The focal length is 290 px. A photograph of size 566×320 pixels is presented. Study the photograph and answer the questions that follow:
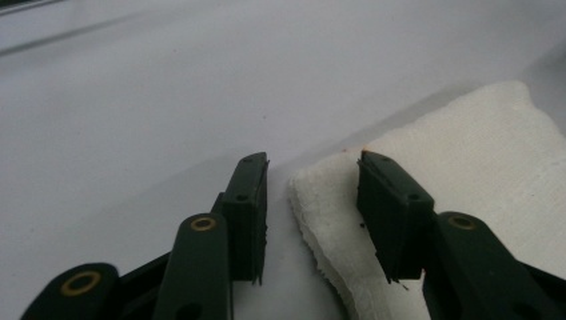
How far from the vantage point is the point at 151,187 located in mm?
108

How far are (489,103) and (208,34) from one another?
14.0 cm

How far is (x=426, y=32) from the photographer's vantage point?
6.92 inches

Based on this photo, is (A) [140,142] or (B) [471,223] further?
(A) [140,142]

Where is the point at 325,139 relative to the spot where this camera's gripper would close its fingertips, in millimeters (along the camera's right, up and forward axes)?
(9, 17, 17)

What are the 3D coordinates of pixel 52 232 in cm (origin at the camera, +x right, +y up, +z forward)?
(-7.7, -2.4, 9.5)

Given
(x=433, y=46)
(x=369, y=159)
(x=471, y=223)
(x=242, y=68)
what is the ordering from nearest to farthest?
(x=471, y=223) → (x=369, y=159) → (x=242, y=68) → (x=433, y=46)

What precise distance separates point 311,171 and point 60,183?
8.9 centimetres

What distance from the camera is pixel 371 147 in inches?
4.10

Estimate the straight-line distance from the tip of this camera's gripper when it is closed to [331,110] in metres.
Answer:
0.042

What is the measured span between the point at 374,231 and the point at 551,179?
9.8 centimetres

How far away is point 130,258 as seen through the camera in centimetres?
9.6

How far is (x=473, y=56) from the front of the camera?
0.175 meters

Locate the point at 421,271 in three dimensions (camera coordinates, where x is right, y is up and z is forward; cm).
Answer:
(3.3, -2.7, 7.0)

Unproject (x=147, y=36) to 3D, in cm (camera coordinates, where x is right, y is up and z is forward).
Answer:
(-6.4, 5.9, 13.6)

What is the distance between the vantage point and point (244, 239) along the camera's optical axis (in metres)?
0.069

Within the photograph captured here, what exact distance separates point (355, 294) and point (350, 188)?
0.032 m

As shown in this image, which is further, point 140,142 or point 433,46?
point 433,46

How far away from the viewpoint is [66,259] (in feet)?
0.305

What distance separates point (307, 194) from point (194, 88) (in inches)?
2.85

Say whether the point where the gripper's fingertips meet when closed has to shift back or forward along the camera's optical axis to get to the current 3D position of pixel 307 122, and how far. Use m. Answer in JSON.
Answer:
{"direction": "forward", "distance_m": 0.019}

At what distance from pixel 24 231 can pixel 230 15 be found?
12.8cm

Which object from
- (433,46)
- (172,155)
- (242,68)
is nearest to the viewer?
(172,155)

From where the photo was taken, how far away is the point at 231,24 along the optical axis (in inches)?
5.88

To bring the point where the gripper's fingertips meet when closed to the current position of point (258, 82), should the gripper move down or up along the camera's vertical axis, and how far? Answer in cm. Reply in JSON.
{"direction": "up", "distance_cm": 4.4}

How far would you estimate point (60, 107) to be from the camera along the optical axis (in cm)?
11.4

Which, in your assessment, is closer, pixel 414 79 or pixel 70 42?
pixel 70 42
